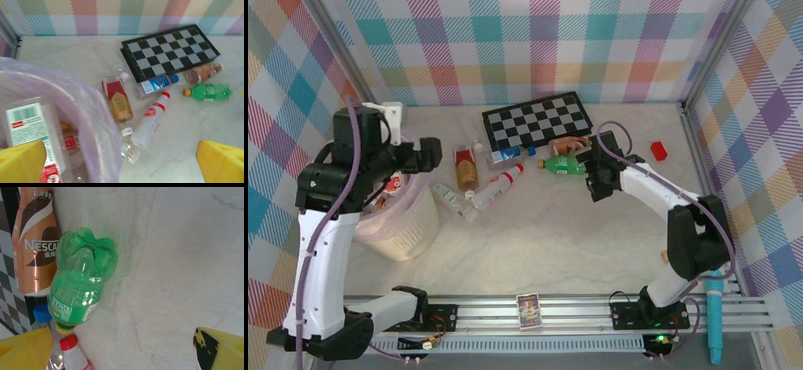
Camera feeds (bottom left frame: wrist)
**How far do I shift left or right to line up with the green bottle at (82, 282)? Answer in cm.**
left: 4.0 centimetres

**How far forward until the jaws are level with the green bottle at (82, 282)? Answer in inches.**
2.6 inches

